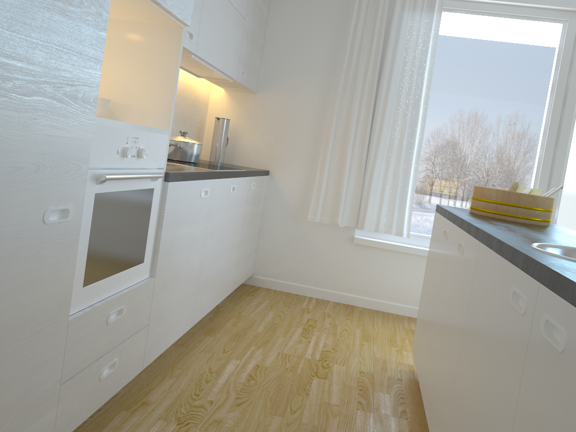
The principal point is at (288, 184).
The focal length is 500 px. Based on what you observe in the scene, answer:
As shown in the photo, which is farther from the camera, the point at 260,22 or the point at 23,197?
the point at 260,22

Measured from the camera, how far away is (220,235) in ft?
9.69

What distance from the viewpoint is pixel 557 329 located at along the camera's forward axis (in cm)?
96

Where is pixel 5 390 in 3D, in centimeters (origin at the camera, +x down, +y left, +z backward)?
(52, 72, -126)

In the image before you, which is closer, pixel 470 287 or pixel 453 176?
pixel 470 287

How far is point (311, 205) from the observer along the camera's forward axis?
3.90m

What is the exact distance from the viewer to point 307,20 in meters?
3.94

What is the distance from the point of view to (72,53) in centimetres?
131

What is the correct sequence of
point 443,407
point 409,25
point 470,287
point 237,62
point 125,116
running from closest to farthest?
point 470,287, point 443,407, point 125,116, point 237,62, point 409,25

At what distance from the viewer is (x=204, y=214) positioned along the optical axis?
2.59m

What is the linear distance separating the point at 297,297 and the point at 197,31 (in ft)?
7.25

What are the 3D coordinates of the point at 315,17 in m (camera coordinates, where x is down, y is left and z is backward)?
(-1.32, -0.22, -3.93)

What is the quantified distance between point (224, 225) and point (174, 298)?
729 mm

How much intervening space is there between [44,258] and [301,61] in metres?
2.98

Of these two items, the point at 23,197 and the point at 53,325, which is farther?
the point at 53,325

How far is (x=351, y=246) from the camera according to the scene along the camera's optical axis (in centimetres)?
394

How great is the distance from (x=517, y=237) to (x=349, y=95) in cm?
246

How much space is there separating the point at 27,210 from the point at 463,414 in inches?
53.4

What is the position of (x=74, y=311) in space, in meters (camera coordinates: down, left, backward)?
(0.40, 0.67, -1.55)

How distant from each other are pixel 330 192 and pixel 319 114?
24.7 inches

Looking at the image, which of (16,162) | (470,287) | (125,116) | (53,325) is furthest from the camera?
(125,116)

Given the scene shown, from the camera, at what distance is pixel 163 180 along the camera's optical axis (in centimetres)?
206

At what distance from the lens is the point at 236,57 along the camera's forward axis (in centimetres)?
336
